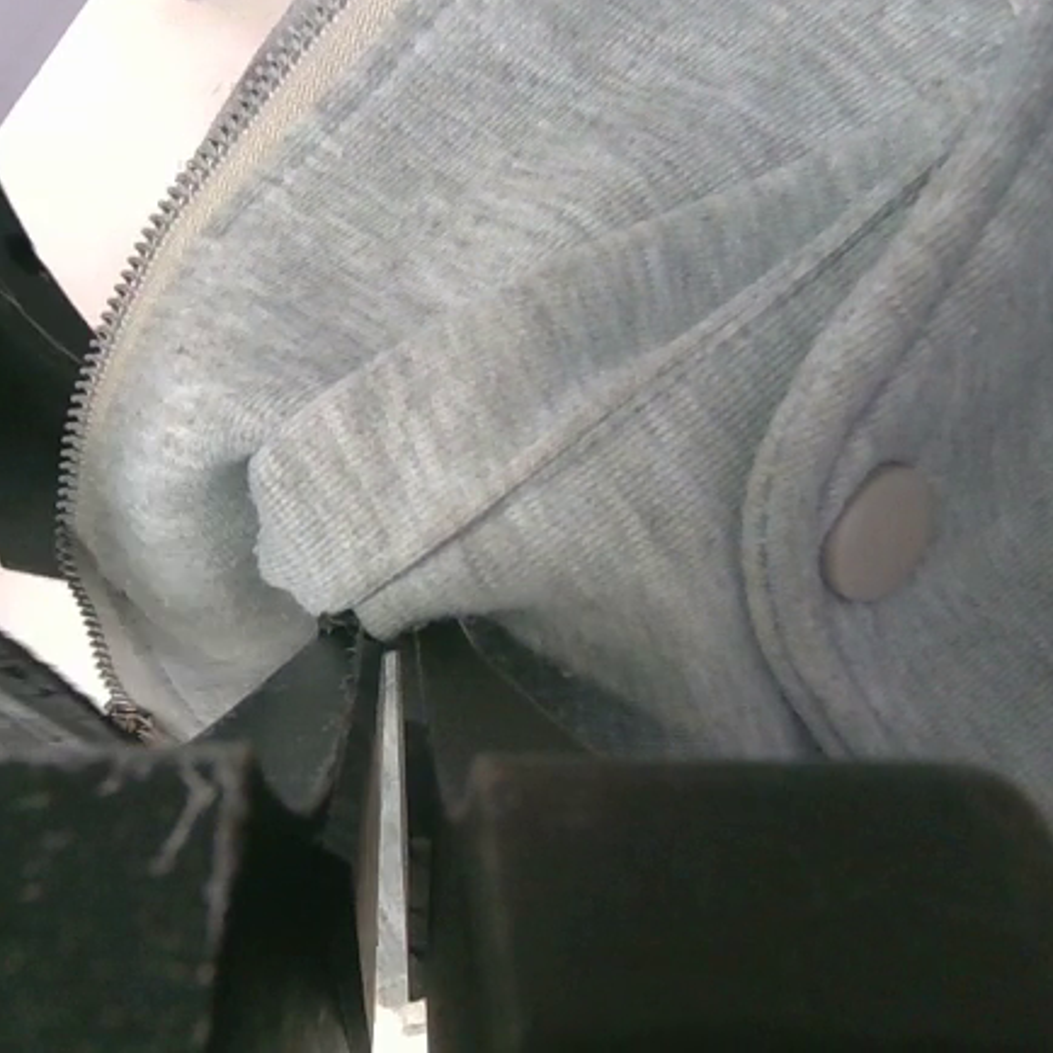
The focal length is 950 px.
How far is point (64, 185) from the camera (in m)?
0.47
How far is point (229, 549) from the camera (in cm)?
13.1
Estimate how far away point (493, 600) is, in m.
0.11
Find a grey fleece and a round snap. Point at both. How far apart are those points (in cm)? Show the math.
Grey fleece: pixel (714, 205), depth ~ 10.7 cm
Round snap: pixel (874, 544), depth ~ 11.4 cm
Gap across the image ~ 4.5 cm
Depth gap = 11.4 - 10.7 = 0.7 cm
Total distance = sqrt(gap across the image**2 + depth gap**2) = sqrt(4.5**2 + 0.7**2) = 4.6 cm
